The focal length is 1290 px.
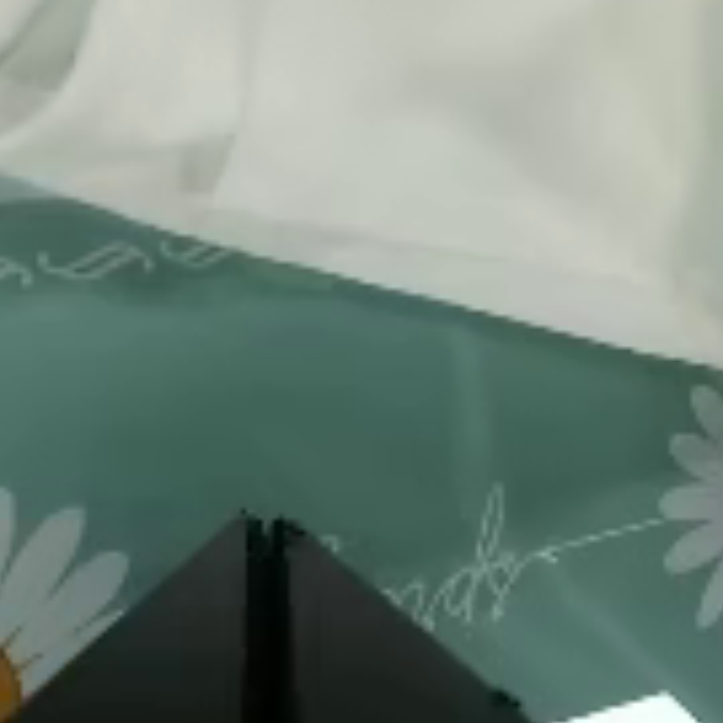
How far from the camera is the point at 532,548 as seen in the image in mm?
434

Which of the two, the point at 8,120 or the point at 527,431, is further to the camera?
the point at 527,431

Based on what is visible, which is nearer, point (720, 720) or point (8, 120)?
point (8, 120)

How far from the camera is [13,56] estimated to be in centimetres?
33.2

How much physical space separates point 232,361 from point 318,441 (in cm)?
3.8

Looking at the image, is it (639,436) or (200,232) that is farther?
(639,436)

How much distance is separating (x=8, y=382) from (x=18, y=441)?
0.016 metres

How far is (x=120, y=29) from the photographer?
0.338 metres

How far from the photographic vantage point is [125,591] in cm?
35.9

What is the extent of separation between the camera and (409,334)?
1.325 feet

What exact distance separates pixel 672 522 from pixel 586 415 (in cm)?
5.7

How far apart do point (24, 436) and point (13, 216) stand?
0.059m

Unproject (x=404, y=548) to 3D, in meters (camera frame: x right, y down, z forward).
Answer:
(0.013, 0.059, 0.407)

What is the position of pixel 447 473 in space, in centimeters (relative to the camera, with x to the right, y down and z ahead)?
(2.7, 3.6, 41.4)

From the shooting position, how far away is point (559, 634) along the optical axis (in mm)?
442

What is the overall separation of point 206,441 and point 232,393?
16mm

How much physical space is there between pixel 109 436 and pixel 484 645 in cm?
15.0

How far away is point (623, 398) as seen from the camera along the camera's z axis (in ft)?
1.480

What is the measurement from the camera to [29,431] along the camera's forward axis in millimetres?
343

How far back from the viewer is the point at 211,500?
0.372 m

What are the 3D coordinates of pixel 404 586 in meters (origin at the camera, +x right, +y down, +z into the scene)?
(0.014, 0.071, 0.408)
